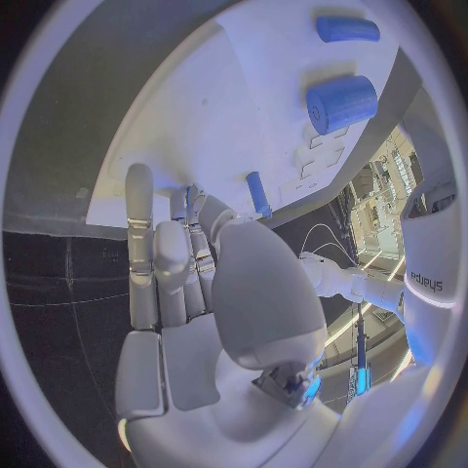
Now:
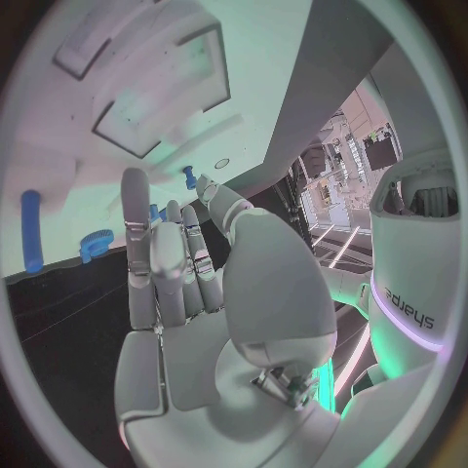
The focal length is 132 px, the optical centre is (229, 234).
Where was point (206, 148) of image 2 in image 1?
[310, 176]
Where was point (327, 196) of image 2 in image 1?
[375, 218]
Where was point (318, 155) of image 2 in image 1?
[366, 174]
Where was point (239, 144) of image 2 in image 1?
[322, 175]
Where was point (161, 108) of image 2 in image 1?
[317, 163]
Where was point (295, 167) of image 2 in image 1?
[347, 188]
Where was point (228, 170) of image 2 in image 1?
[310, 189]
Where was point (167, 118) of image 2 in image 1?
[316, 166]
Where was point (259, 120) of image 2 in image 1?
[336, 163]
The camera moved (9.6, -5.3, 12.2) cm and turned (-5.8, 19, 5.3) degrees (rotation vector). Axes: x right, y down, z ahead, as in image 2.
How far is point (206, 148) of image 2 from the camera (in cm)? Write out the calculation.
Match in image 1: (310, 176)
Lens distortion: too large to triangulate
Depth ≈ 12.9 cm
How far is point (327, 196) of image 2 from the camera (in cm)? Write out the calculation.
Match in image 1: (375, 218)
Lens distortion: too large to triangulate
Depth ≈ 275.0 cm
